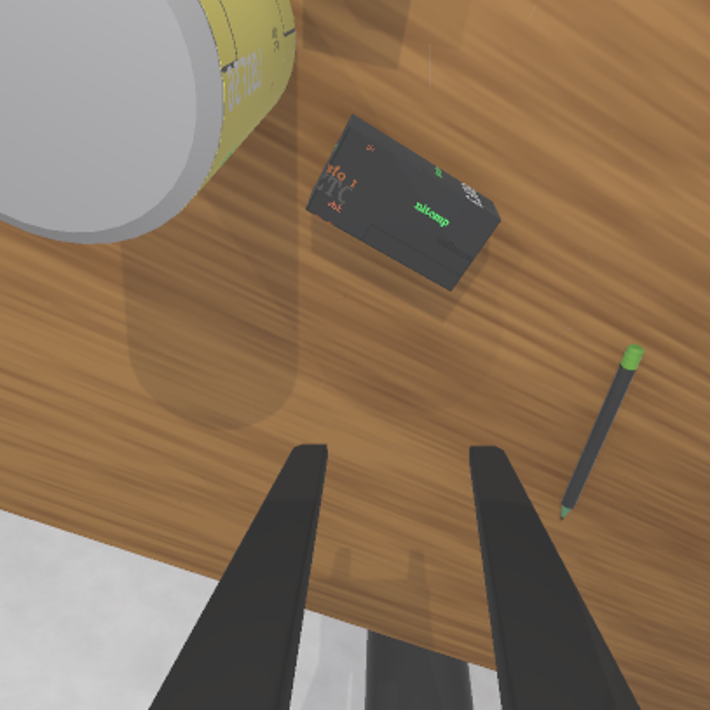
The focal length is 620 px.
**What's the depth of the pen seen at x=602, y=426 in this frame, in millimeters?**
294

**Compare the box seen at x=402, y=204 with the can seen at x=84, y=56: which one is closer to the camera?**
can

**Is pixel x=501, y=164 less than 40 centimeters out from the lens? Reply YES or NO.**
YES.

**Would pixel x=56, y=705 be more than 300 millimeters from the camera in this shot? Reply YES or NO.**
YES.

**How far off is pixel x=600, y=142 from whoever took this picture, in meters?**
0.236

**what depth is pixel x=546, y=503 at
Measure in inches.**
13.0

